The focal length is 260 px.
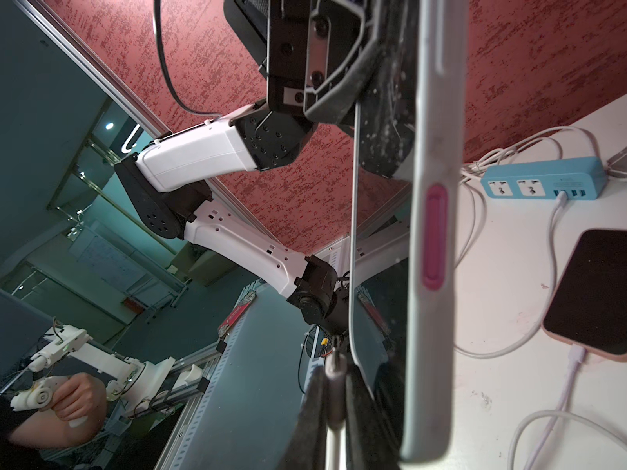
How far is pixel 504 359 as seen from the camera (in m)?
0.300

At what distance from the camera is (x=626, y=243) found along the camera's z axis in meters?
0.278

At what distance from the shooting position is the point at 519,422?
0.257 meters

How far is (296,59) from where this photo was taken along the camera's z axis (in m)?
0.159

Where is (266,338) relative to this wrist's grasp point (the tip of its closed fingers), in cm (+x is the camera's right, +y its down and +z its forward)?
(-13.0, 20.6, 62.2)

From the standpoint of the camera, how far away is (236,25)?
0.746 ft

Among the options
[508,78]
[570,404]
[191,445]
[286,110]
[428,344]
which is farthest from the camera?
[191,445]

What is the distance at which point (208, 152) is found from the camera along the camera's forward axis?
31.6 centimetres

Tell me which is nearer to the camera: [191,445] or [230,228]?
[230,228]

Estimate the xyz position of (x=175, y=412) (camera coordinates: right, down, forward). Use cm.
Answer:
(-39.4, 47.7, 79.9)

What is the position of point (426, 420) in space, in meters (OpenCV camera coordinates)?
(0.025, 0.038, 0.056)

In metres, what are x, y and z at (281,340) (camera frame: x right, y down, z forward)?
(-0.075, 0.240, 0.655)

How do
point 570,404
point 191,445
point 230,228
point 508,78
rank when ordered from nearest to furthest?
point 570,404
point 230,228
point 508,78
point 191,445

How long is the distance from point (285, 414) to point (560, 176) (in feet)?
1.897

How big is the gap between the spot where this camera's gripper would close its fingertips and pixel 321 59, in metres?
0.147

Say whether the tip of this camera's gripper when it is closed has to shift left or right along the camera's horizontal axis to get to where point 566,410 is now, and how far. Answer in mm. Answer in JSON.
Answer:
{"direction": "right", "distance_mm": 237}

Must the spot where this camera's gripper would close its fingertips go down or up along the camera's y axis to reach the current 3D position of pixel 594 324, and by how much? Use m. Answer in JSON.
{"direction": "down", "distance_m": 0.039}

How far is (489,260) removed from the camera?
399mm

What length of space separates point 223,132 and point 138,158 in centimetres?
15.4

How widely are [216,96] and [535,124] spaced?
2.369 ft

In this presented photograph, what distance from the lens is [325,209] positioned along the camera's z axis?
30.01 inches

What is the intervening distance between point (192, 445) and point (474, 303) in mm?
667

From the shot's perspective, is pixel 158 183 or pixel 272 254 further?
pixel 272 254

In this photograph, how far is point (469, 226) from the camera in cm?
47.2

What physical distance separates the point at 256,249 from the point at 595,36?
2.292 ft

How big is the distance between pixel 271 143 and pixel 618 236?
41.7 centimetres

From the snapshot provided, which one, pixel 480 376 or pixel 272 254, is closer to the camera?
pixel 480 376
